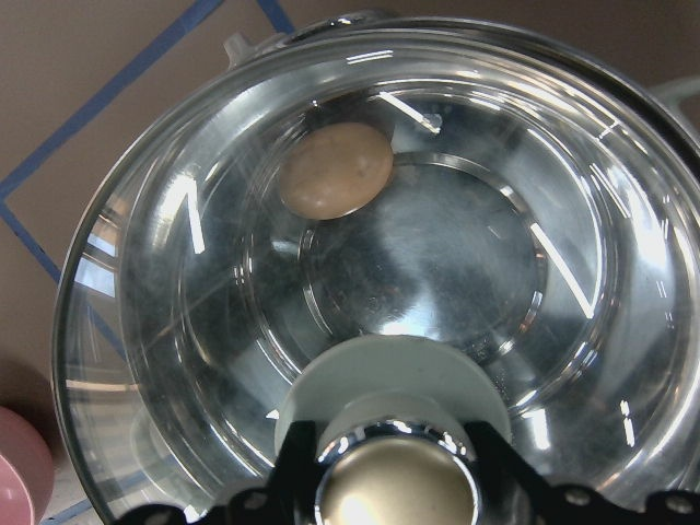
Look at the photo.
Imagine someone sliding the lid over to the egg. Right or left, in the image?
=> left
Does the egg measure more than 8.4 cm in width?
=> No
